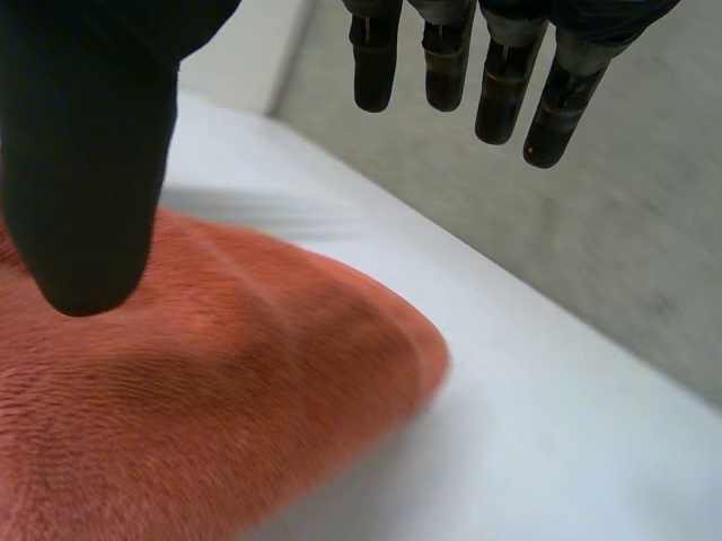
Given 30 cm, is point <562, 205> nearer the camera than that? No.
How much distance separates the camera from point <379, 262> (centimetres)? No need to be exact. The depth is 47 cm.
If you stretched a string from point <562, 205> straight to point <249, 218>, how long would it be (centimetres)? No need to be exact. Around 43 cm.
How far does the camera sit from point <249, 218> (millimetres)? Close to 430 mm.
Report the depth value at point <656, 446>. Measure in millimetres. It's about 370 mm away.
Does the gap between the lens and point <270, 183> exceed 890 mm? No.
